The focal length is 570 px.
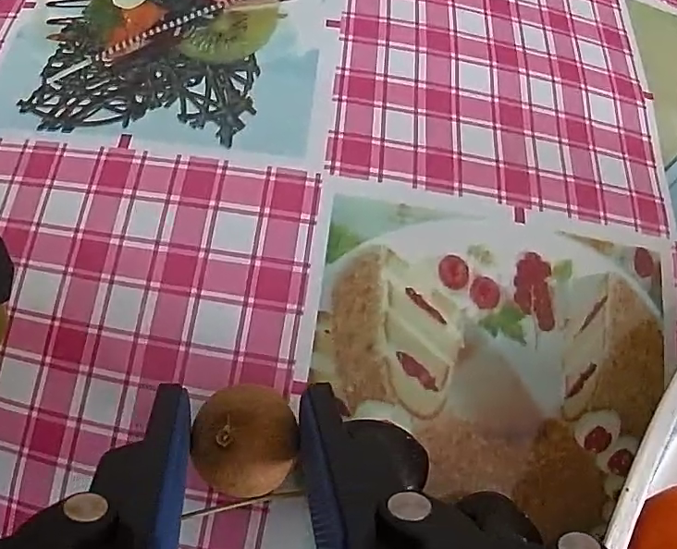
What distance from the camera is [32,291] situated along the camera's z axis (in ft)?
0.475

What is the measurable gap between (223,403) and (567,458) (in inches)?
3.90

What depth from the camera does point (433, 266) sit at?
0.161 metres

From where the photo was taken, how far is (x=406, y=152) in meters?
0.173

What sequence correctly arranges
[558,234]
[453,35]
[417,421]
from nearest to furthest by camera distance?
[417,421], [558,234], [453,35]

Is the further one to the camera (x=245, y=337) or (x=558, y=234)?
(x=558, y=234)

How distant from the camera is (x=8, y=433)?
0.131m

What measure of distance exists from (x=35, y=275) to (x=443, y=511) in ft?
0.418

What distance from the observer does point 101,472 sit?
0.278ft

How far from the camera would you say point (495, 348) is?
156mm

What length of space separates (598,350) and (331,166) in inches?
3.91

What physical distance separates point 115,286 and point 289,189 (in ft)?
0.188

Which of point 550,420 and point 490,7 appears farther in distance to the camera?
point 490,7

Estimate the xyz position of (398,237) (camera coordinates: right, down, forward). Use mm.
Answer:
(17, -11, 163)

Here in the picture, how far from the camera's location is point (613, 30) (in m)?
0.207

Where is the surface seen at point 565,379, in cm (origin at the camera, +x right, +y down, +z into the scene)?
(6.7, 3.1, 15.6)

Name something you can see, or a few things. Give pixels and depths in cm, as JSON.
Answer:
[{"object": "brown kiwi", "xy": [246, 453], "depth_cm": 11.8}]

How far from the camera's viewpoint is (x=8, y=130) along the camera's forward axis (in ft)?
0.526
